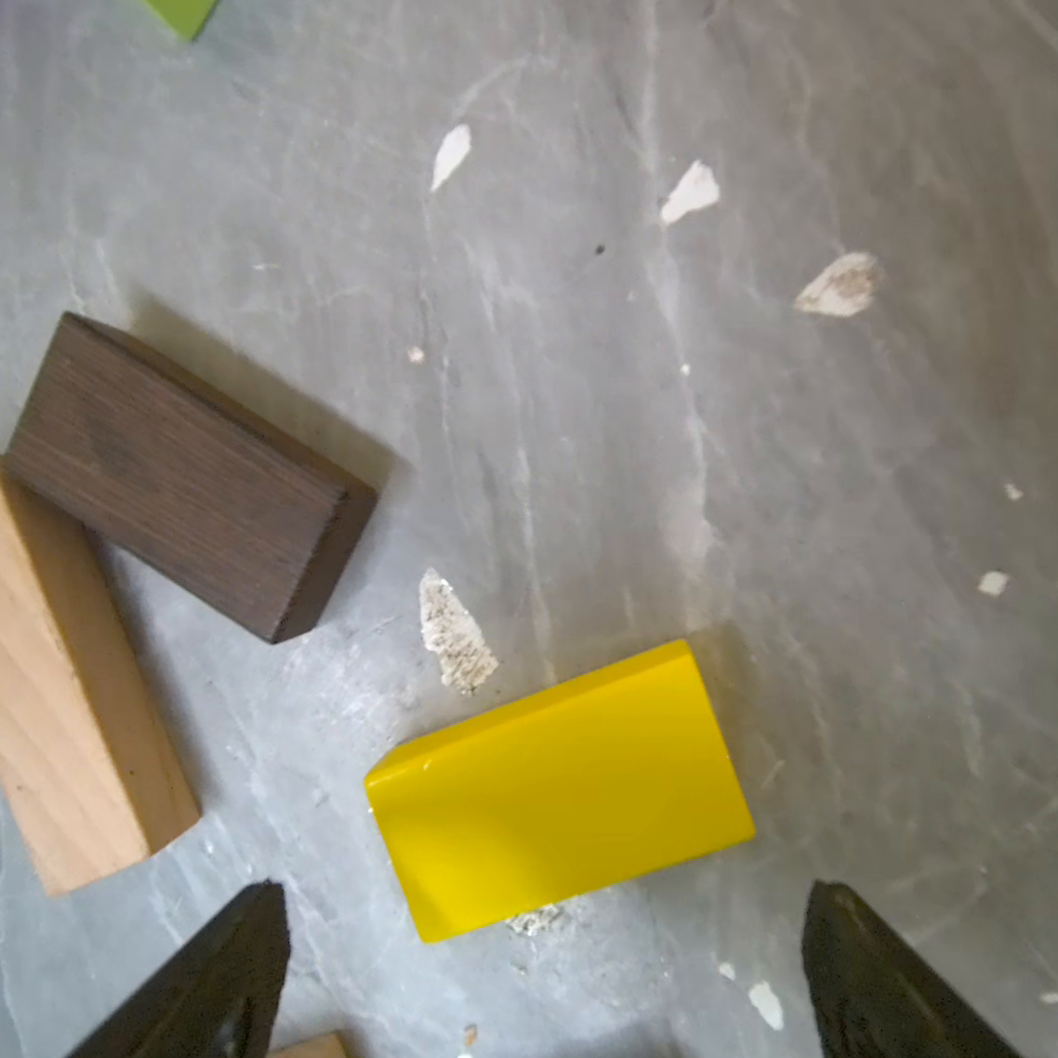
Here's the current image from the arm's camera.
Prompt: How big is the yellow block at column 572, row 792 along its longest side?
(A) 0.119 m
(B) 0.058 m
(C) 0.083 m
Response: B

Prompt: The dark brown block at column 138, row 447, length end to end?
(A) 0.028 m
(B) 0.060 m
(C) 0.129 m
Response: B

Prompt: Find the distance between the dark brown block at column 138, row 447 and the camera.
(A) 0.205 m
(B) 0.056 m
(C) 0.107 m
(D) 0.029 m
Response: C

Prompt: is the dark brown block at column 138, row 447 thinner than 0.05 m across
(A) No
(B) Yes
Response: B

Prompt: How far does the yellow block at column 572, row 792 lie from the point of view of this shot?
(A) 0.031 m
(B) 0.056 m
(C) 0.102 m
(D) 0.017 m
Response: C

